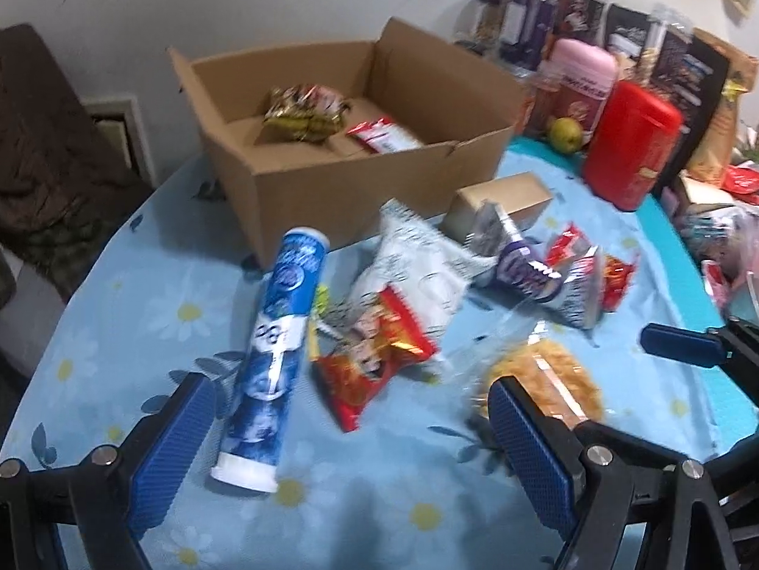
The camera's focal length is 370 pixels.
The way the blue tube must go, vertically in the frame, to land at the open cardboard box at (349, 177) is up.
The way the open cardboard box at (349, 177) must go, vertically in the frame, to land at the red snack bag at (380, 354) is down.
